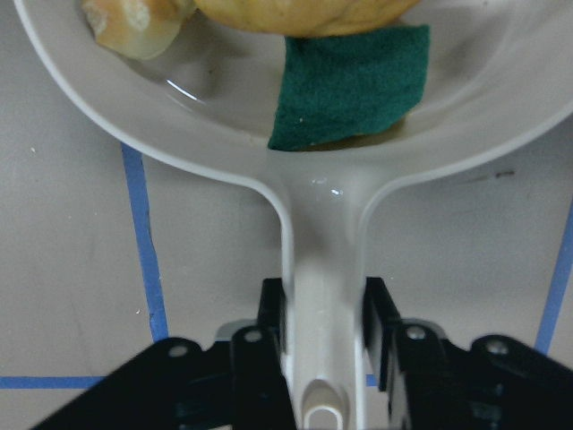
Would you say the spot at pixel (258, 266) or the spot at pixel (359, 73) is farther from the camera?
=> Looks like the spot at pixel (258, 266).
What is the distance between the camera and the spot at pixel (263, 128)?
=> 18.4 centimetres.
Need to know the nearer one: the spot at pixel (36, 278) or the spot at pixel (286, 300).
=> Going with the spot at pixel (286, 300).
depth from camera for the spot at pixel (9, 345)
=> Roughly 24.2 centimetres from the viewpoint.
